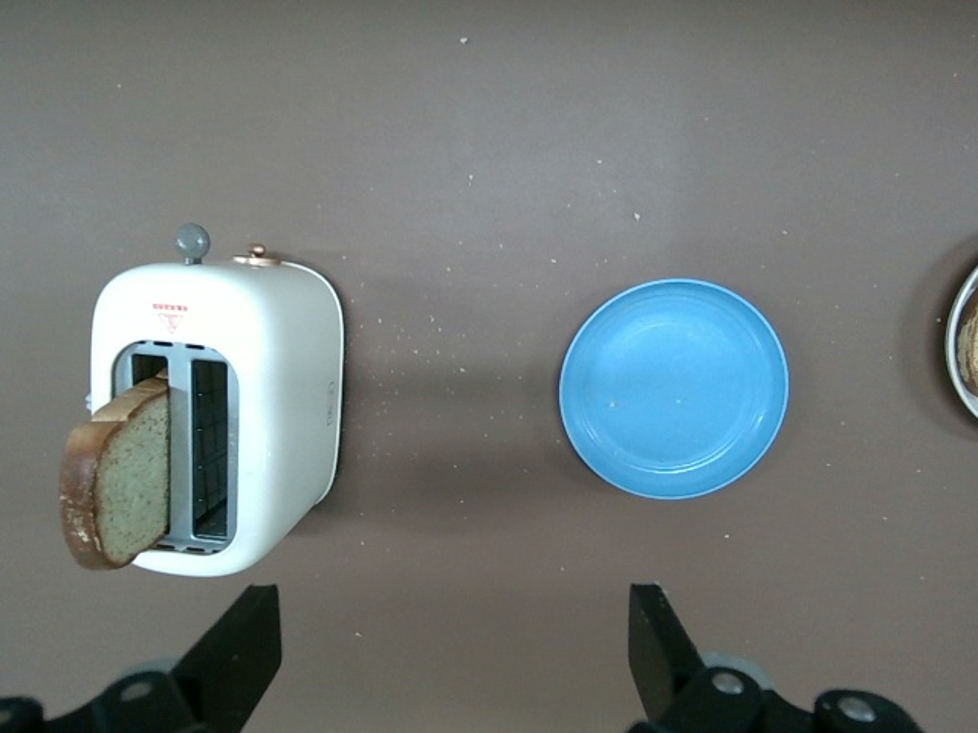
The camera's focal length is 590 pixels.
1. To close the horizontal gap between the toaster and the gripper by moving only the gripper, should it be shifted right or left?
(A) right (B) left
(B)
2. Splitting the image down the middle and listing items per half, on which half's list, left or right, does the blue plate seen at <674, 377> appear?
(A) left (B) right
(B)
